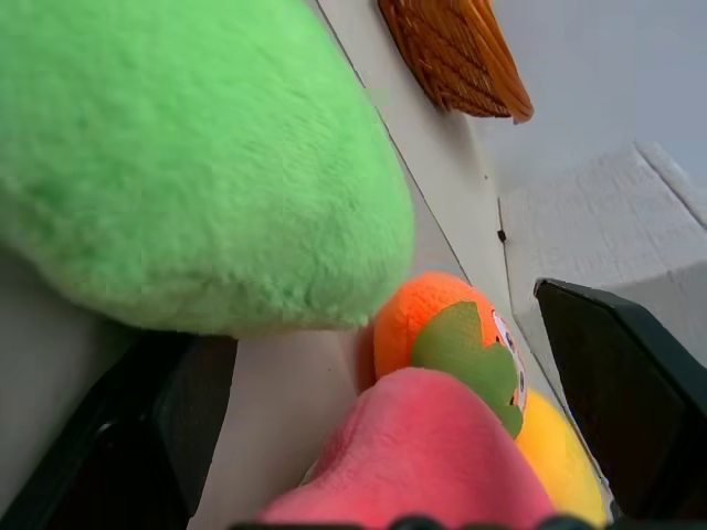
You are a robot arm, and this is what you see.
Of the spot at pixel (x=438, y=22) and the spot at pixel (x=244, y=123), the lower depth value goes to the spot at pixel (x=244, y=123).
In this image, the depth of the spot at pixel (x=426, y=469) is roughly 8.1 centimetres.
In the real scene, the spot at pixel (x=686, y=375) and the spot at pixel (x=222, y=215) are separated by 6.9 centimetres, point to point.
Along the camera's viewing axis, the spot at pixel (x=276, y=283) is 6.6 centimetres out.
